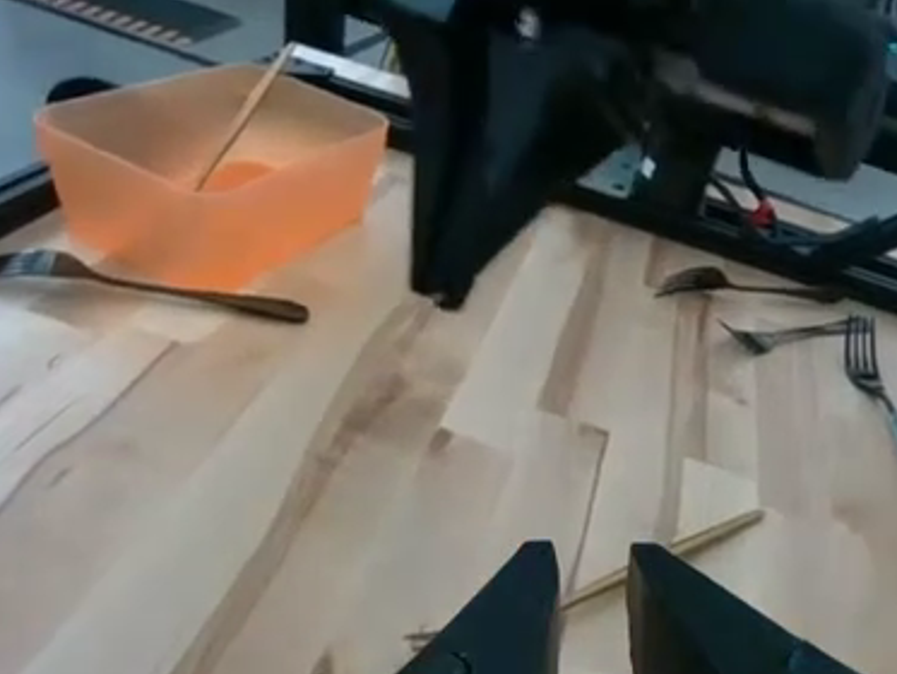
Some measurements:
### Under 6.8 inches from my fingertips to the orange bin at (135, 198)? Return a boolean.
false

